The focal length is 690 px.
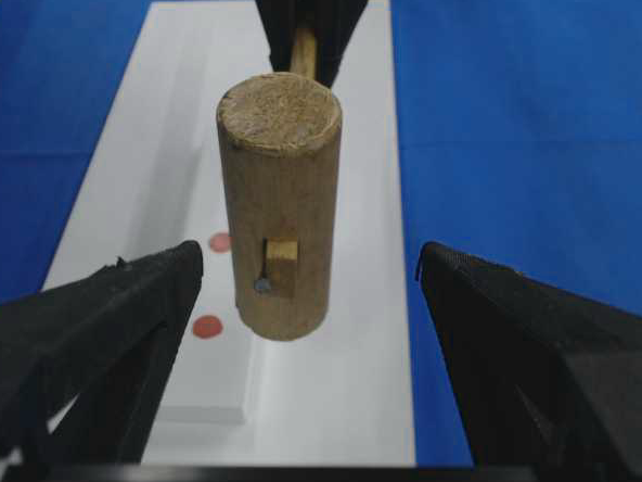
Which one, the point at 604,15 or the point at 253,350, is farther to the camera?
the point at 604,15

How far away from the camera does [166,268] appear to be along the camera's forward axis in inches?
5.47

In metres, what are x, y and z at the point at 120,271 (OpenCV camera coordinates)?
(-0.039, 0.006, 0.133)

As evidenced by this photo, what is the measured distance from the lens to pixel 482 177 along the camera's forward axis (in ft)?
1.558

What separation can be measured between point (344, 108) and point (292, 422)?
26.2 centimetres

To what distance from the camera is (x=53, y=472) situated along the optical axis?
0.095 meters

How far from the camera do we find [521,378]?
0.104 m

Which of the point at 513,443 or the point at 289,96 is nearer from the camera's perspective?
the point at 513,443

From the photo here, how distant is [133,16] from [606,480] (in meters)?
0.621

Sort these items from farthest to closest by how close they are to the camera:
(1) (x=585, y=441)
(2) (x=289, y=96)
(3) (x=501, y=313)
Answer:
(2) (x=289, y=96) > (3) (x=501, y=313) > (1) (x=585, y=441)

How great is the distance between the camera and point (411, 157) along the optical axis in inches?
19.31

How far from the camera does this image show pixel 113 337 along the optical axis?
11.3 cm

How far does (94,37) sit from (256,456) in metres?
0.421

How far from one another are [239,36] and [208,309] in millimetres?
302

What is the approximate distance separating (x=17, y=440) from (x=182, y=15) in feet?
1.919

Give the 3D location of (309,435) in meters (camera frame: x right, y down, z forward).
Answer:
(-0.006, 0.099, 0.352)

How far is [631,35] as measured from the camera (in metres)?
0.577

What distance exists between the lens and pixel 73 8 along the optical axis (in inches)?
25.12

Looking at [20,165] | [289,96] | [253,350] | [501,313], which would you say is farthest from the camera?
[20,165]

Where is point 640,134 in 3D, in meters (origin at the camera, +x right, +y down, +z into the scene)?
(0.228, -0.076, 0.497)

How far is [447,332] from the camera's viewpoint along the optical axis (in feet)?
0.478

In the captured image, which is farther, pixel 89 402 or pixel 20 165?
pixel 20 165

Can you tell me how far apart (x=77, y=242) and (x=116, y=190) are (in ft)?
0.165
